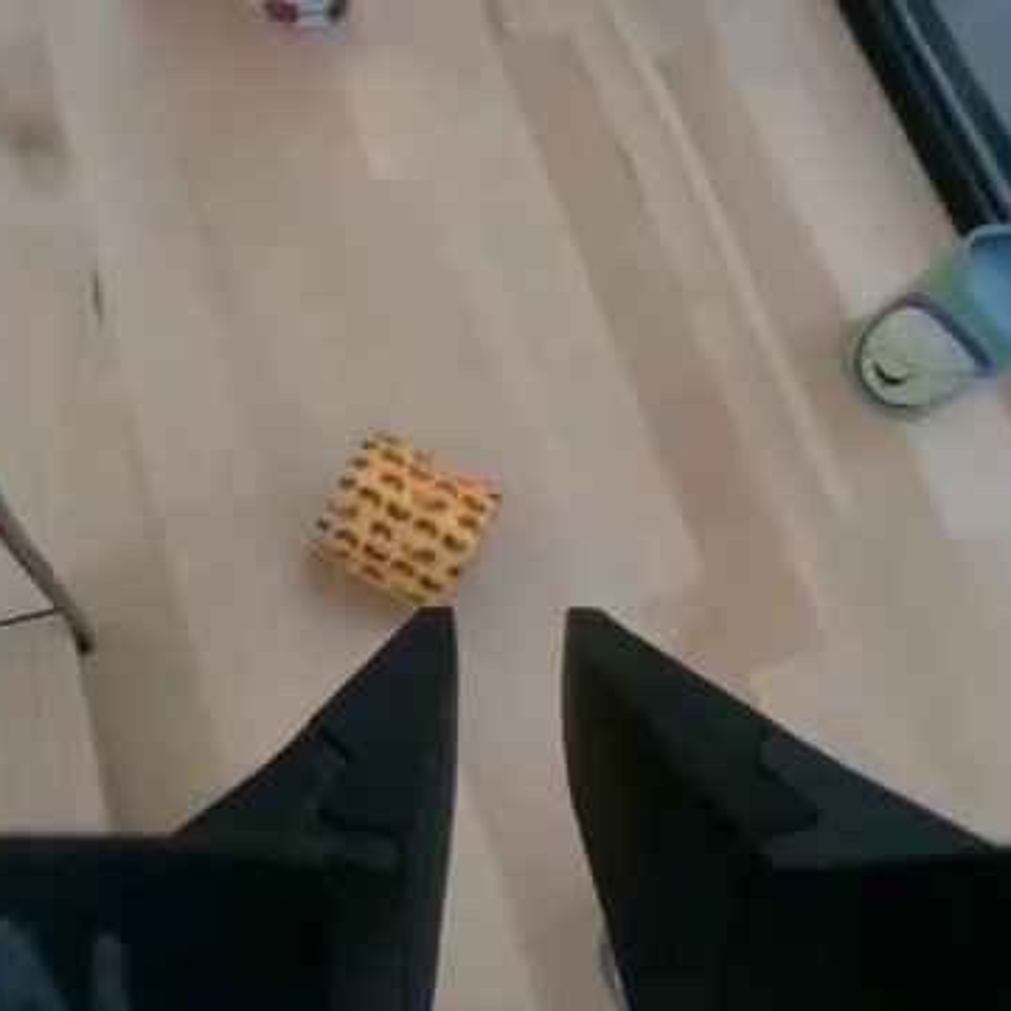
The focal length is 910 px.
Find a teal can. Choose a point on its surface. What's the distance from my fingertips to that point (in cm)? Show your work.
Where the fingertips would meet: pixel (501, 653), depth ~ 10.9 cm
Teal can: pixel (989, 310), depth ~ 40.9 cm
Forward = object depth - fingertip depth = 40.9 - 10.9 = 30.0 cm
Right of the fingertips ~ 25.2 cm
Down from the fingertips ~ -10.5 cm
Distance = sqrt(forward**2 + right**2 + down**2) = sqrt(30.0**2 + 25.2**2 + (-10.5)**2) = 40.6 cm
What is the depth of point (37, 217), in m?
0.418
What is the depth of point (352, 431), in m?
0.416
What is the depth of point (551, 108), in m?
0.500
